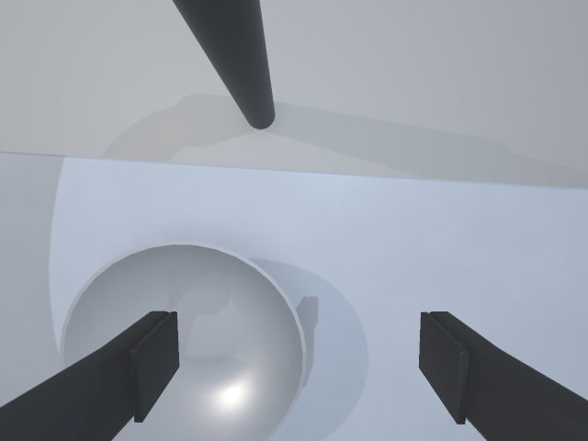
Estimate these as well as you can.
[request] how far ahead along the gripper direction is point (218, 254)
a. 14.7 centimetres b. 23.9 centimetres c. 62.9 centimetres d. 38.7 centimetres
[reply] a
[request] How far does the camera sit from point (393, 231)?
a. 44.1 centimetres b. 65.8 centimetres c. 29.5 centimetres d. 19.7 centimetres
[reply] c
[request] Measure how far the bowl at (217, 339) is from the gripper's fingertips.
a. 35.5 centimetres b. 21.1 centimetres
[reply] b
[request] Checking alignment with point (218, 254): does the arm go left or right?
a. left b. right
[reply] a
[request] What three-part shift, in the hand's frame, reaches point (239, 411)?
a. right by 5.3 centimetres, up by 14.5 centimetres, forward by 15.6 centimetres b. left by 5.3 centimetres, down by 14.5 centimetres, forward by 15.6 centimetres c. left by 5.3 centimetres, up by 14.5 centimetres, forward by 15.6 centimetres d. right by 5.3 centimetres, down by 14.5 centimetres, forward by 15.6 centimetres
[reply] b
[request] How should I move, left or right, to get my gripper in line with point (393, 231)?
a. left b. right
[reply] b
